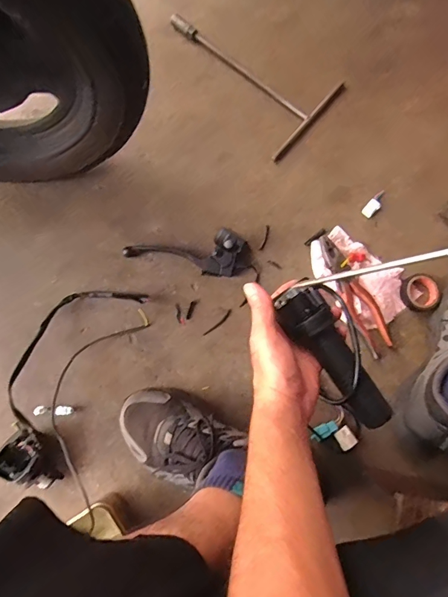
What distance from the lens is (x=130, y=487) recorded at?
55.0 cm

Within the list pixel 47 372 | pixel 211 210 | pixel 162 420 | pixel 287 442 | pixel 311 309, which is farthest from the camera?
pixel 211 210

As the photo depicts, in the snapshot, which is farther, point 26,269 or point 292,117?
point 292,117

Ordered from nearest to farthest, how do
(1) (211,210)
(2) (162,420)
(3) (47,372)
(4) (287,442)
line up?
(4) (287,442) → (2) (162,420) → (3) (47,372) → (1) (211,210)

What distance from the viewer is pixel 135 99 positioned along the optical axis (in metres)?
0.50

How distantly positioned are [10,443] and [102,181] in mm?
401

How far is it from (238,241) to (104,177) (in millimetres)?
246

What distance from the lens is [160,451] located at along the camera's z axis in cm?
50.4

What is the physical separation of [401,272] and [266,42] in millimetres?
471

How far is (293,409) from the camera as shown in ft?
1.16

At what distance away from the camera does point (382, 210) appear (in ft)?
2.17

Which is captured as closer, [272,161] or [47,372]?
[47,372]

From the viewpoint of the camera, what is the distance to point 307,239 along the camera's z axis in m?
0.65

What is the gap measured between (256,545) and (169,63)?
737mm

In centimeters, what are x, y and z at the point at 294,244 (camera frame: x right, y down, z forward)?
(11.3, -8.6, 64.2)

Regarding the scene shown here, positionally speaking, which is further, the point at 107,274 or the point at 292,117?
the point at 292,117

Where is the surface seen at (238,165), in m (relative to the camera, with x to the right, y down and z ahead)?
(0.024, -0.222, 0.676)

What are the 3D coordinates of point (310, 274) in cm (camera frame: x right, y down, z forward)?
(13.5, -3.8, 62.9)

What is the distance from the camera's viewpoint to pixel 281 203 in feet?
2.16

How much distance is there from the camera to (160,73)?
696 mm

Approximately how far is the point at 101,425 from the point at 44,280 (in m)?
0.23

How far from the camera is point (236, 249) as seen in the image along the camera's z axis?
59.0cm

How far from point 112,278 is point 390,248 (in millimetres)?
440
